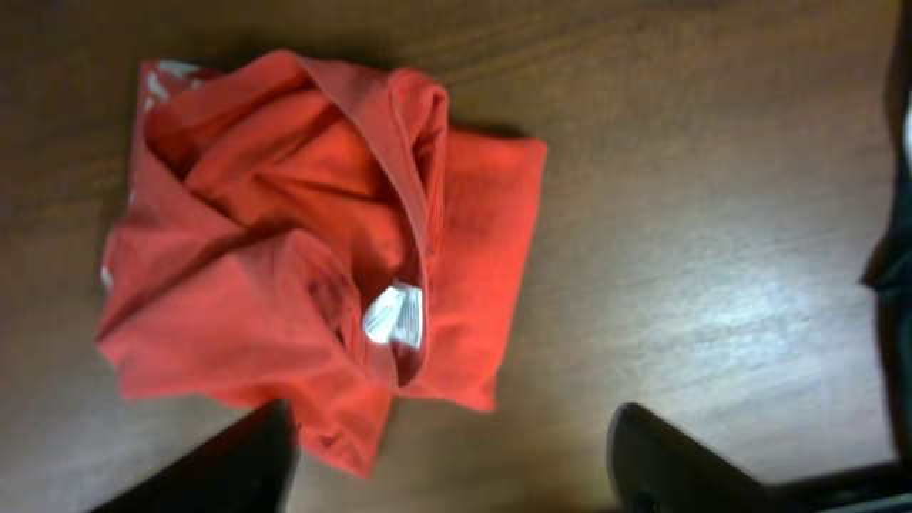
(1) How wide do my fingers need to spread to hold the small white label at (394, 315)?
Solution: approx. 2.9 cm
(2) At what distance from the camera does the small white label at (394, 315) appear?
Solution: approx. 24.1 cm
